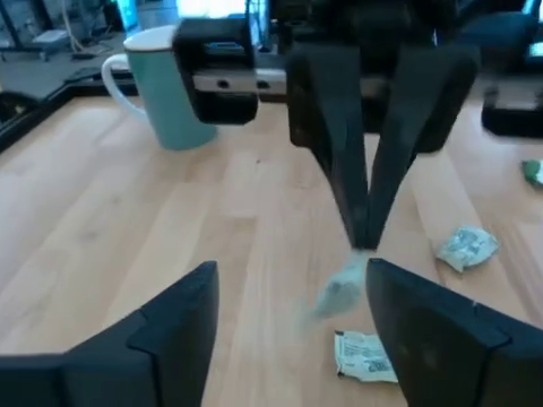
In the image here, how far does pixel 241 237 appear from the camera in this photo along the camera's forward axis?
30.9 cm

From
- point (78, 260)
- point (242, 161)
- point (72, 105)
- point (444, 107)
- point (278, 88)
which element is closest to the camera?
point (444, 107)

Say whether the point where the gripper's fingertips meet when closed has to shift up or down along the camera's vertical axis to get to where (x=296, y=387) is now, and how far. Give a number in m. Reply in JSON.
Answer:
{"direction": "down", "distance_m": 0.085}

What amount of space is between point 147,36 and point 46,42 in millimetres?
4729

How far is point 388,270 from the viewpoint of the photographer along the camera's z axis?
9.6 centimetres

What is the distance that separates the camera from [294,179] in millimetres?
373

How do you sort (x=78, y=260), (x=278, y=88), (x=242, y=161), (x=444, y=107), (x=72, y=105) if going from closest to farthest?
(x=444, y=107), (x=278, y=88), (x=78, y=260), (x=242, y=161), (x=72, y=105)

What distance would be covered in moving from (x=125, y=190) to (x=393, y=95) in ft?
1.004

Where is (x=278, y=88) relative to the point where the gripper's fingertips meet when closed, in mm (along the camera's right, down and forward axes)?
(-2, -76, 70)

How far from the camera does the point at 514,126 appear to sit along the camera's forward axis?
180mm

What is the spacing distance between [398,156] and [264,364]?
0.152 meters

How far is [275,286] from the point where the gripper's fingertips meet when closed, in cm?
16.2

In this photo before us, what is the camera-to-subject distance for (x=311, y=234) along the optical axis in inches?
12.15

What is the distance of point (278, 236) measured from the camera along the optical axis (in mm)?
308

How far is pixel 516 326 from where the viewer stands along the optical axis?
0.066m

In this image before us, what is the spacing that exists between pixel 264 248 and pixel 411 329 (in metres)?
0.220

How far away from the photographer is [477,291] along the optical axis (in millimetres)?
255

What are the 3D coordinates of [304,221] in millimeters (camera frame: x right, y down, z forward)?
(29, 15, 322)

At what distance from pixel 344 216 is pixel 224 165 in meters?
0.279

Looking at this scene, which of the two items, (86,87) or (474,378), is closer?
(474,378)

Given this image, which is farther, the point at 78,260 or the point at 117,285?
the point at 78,260

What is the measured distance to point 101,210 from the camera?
34.9 cm

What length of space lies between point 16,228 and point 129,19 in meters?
5.178

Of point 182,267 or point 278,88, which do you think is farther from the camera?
point 182,267

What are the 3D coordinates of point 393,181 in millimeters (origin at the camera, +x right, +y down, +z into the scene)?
(43, -8, 133)

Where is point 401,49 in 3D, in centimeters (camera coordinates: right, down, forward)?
(5.1, -6.1, 14.7)

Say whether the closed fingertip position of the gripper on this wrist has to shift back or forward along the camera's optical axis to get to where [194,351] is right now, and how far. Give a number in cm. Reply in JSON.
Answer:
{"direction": "back", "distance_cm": 3.1}
